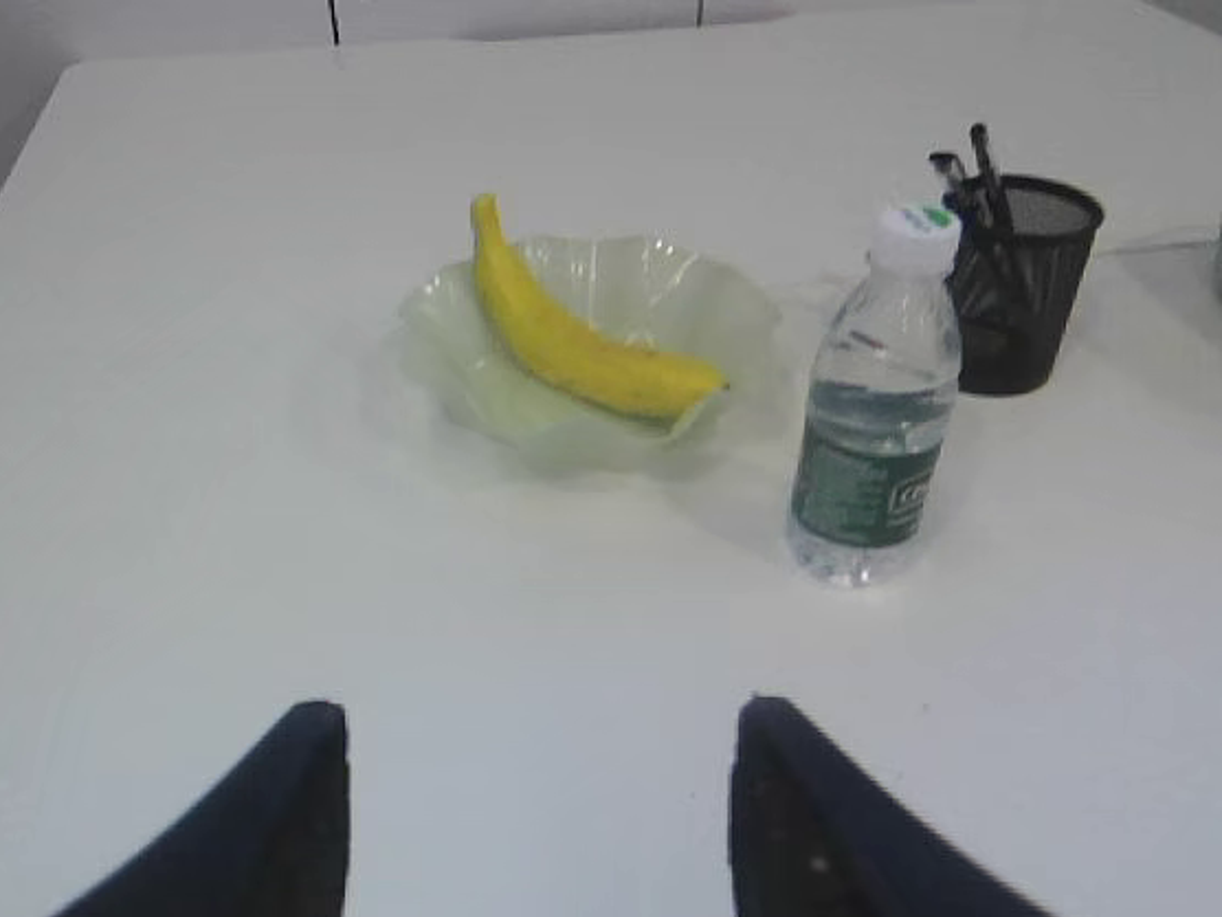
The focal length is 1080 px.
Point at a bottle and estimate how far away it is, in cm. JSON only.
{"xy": [886, 363], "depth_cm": 43.9}
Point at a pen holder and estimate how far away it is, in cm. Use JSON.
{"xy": [1014, 280], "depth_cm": 59.0}
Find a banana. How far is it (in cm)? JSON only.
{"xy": [629, 379], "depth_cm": 59.4}
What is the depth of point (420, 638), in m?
0.494
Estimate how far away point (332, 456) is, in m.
0.602
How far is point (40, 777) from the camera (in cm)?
44.0
